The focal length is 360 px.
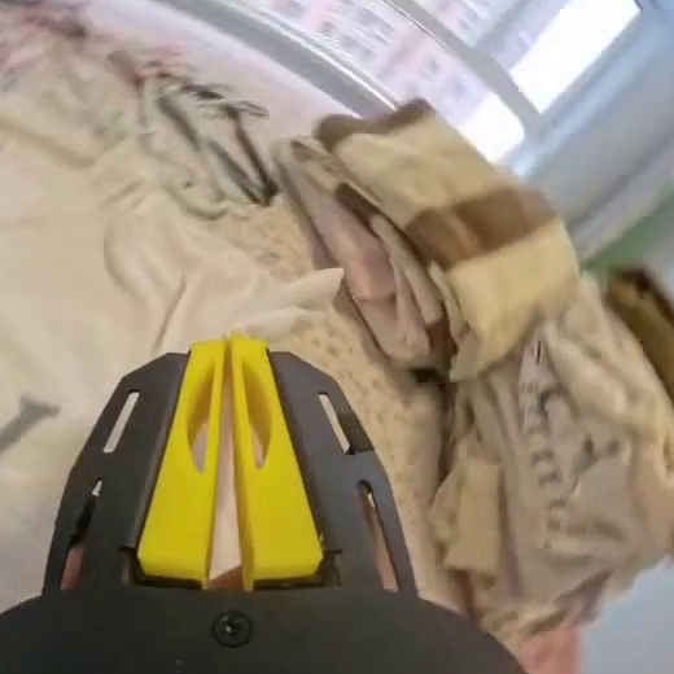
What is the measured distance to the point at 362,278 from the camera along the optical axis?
400mm

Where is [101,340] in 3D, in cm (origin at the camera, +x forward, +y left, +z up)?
(21.6, 16.3, -0.1)

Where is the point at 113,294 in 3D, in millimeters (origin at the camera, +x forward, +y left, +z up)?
(239, 169, 34)

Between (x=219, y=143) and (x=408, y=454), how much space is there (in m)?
0.455

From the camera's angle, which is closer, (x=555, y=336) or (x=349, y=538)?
(x=349, y=538)

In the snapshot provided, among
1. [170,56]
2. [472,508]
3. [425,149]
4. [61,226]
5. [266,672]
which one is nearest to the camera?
[266,672]

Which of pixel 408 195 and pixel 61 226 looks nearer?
pixel 61 226

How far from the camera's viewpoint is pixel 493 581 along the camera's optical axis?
0.324m

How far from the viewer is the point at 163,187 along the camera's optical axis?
0.334 meters

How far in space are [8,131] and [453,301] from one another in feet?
1.590

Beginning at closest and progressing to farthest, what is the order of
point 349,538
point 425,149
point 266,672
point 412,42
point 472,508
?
point 266,672 < point 349,538 < point 472,508 < point 425,149 < point 412,42

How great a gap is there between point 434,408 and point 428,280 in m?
0.175

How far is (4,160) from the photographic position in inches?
8.33

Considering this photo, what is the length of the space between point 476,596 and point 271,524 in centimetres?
39.9

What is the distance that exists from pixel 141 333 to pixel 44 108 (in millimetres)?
319

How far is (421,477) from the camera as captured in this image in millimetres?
391

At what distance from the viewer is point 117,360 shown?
219mm

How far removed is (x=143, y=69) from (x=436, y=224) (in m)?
0.485

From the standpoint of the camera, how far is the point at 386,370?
1.428 feet

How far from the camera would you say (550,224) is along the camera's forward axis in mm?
447

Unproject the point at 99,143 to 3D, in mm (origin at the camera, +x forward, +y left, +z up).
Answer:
(300, 242, 217)

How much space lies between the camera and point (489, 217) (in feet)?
1.308

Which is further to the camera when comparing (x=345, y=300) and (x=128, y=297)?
(x=345, y=300)
